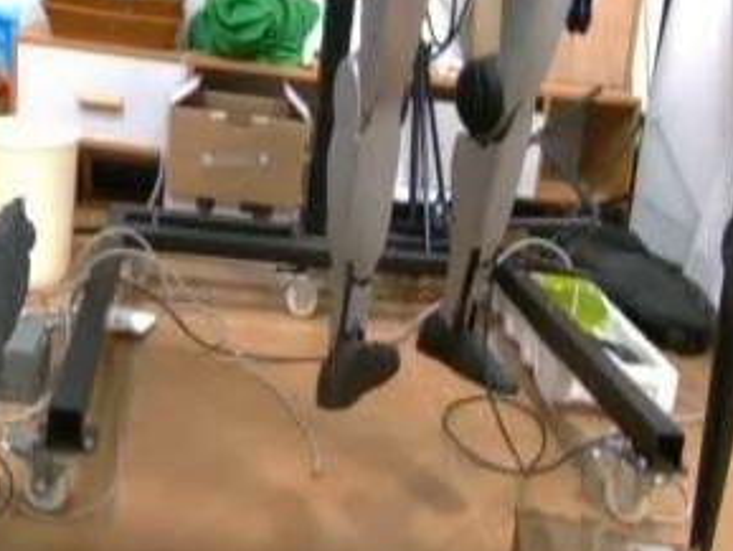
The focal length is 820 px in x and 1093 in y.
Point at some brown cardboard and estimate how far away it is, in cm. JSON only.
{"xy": [237, 143], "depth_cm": 217.0}
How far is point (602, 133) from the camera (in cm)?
260.6
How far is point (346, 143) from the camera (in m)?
1.192
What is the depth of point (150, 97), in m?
2.324
